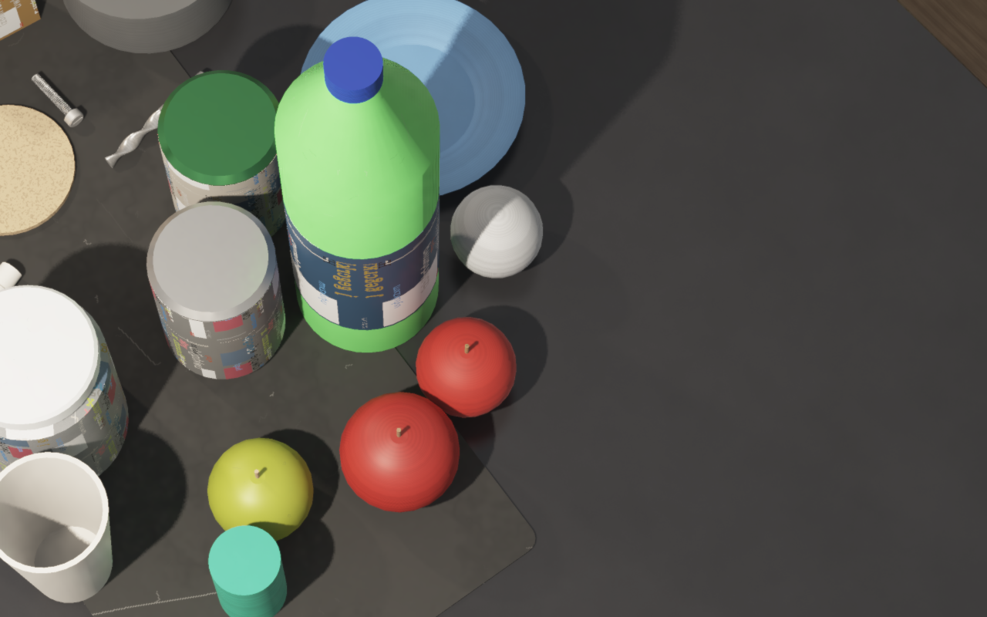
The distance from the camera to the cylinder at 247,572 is 1.43 m.
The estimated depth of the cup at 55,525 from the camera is 1.50 m.
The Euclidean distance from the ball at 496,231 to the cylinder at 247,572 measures 0.26 m.
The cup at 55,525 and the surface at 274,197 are 0.23 m apart.
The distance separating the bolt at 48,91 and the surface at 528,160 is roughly 0.31 m.
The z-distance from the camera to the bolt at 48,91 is 1.60 m.
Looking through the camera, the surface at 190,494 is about 1.52 m away.
